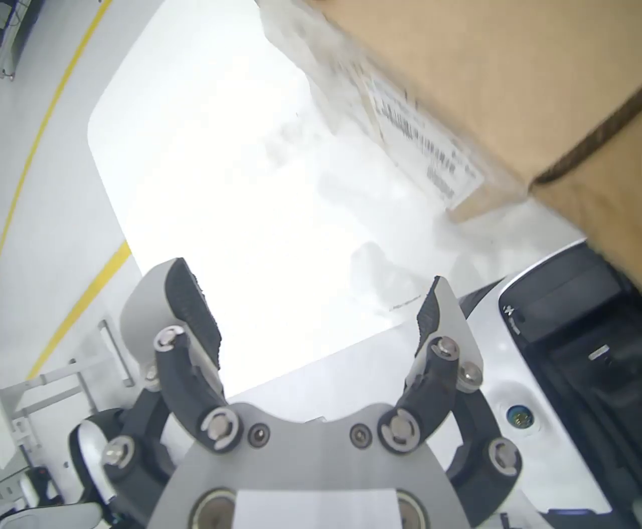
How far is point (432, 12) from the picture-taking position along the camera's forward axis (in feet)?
0.264

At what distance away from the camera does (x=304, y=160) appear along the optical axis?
0.277m

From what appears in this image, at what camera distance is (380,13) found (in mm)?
87

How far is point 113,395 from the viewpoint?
1.584 m

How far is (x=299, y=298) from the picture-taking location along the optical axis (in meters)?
0.299

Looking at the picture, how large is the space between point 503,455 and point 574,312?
0.611m

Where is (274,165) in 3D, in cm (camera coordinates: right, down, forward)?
(-4.7, -12.5, 29.3)

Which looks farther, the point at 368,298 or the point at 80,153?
the point at 80,153

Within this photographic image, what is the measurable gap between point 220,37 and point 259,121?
0.463ft

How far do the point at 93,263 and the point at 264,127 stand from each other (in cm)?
189.1

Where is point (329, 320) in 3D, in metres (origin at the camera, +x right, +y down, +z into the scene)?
(0.020, 0.064, 0.287)

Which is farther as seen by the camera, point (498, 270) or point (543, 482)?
point (543, 482)

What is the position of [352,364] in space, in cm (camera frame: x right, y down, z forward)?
(10.1, 24.9, 60.6)

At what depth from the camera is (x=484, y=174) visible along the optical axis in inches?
3.89

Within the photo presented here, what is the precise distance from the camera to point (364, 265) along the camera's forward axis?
0.265 metres

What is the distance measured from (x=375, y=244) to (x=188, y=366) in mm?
220

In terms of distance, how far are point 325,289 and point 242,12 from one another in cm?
37.3

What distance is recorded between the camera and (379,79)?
10.6 centimetres

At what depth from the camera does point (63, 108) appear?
1525 mm

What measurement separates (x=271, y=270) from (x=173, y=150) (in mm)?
245

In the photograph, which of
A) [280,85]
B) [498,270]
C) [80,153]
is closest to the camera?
[498,270]

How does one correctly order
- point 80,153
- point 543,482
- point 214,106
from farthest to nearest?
1. point 80,153
2. point 543,482
3. point 214,106

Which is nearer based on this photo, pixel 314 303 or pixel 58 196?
pixel 314 303
